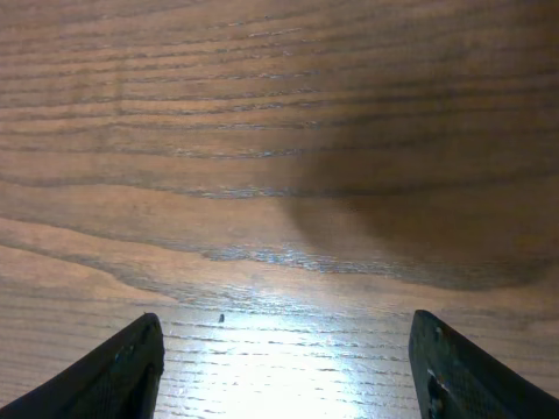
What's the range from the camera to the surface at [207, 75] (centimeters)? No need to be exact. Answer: 16 cm
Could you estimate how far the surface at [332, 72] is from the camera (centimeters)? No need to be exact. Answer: 15 cm
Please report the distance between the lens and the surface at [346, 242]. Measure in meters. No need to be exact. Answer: 0.15 m
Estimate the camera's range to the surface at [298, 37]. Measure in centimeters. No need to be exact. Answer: 15 cm
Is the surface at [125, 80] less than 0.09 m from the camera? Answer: No
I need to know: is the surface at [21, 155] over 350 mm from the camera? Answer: No
